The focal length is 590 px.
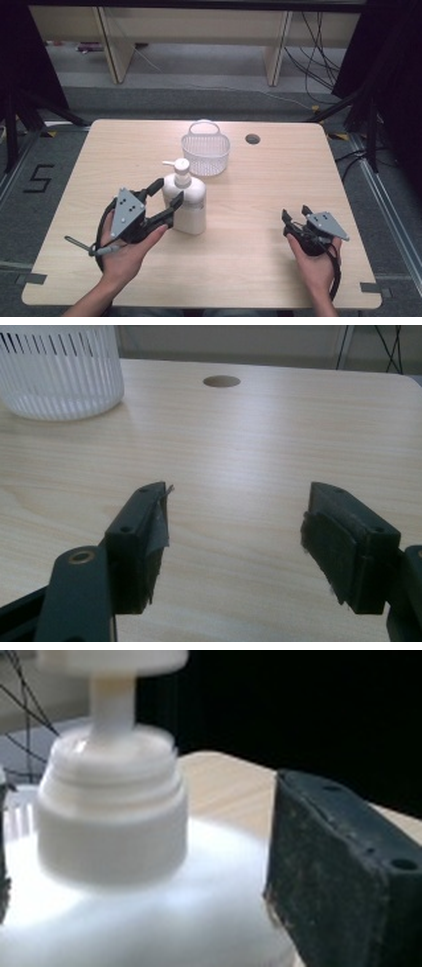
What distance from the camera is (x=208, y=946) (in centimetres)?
13.9

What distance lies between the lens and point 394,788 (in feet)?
4.338

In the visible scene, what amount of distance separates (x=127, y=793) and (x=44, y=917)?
0.112 ft

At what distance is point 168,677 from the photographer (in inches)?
59.85

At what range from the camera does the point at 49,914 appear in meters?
0.122

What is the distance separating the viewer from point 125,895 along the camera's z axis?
139 millimetres

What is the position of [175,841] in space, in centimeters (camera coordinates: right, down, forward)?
(-0.9, 0.8, 14.5)

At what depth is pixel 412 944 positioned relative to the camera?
3.07 inches

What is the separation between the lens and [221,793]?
2.092ft

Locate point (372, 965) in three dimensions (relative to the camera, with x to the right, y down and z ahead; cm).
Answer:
(1.9, 1.9, 7.9)

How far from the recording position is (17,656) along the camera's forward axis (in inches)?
65.58

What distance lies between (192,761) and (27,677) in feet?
3.879

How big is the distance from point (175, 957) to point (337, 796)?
5.8 cm

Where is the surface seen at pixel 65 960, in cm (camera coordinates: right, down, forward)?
(-2.7, 2.9, 10.8)

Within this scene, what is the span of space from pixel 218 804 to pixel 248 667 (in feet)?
2.978

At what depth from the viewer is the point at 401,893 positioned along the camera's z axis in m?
0.076

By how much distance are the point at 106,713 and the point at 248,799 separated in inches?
19.51
